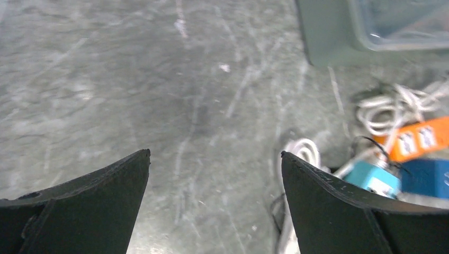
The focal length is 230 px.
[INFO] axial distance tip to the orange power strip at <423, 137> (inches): 5.8
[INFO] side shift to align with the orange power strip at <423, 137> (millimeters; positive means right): 336
